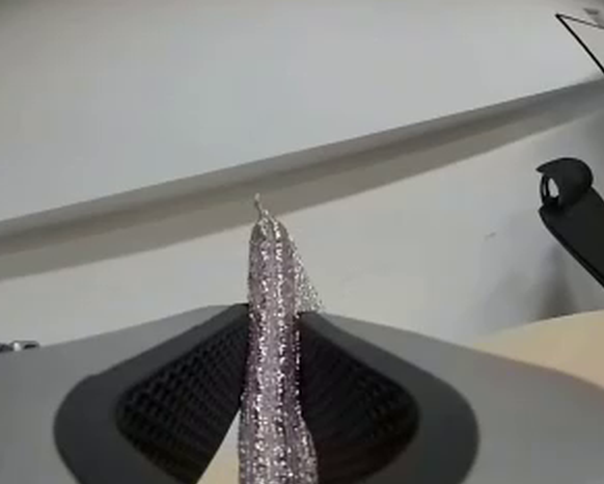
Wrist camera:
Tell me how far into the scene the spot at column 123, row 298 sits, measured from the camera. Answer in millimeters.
It's 945 mm away.
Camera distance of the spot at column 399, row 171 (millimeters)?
The camera is 1235 mm from the spot at column 399, row 171.
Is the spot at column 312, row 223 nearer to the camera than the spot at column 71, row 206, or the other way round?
The closer one is the spot at column 71, row 206.
